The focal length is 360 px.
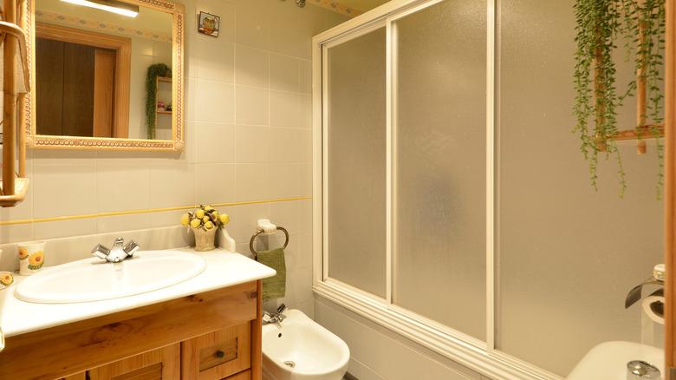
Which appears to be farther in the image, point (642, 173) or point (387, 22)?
point (387, 22)

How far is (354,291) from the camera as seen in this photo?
6.75 ft

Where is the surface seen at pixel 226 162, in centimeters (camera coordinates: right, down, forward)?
(-58, -14, 188)

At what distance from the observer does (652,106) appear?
1.01 meters

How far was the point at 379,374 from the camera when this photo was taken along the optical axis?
187 cm

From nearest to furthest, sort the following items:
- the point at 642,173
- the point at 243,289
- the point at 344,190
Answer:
the point at 642,173 < the point at 243,289 < the point at 344,190

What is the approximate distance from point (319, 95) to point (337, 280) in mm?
1131

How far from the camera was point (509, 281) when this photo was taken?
4.52 feet

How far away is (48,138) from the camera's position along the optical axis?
1385 mm

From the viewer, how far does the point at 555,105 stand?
1.25 metres

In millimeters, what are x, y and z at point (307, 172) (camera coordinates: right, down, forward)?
(-189, -109, 2229)

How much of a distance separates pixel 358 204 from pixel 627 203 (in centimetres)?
120

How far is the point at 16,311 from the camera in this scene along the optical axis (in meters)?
1.01

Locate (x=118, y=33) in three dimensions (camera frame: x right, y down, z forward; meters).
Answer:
(-0.94, -0.67, 1.54)

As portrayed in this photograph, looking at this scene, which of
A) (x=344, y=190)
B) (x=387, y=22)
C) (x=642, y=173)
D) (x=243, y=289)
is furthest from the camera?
(x=344, y=190)

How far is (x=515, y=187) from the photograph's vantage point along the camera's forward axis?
1358 mm

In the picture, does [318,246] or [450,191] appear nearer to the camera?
[450,191]

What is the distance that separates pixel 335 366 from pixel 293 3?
6.41 ft

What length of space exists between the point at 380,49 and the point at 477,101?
664 millimetres

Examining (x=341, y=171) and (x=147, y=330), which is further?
(x=341, y=171)

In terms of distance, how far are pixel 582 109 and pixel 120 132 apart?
1.77 metres

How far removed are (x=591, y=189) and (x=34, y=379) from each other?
5.75 feet

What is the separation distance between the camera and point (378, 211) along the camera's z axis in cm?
190
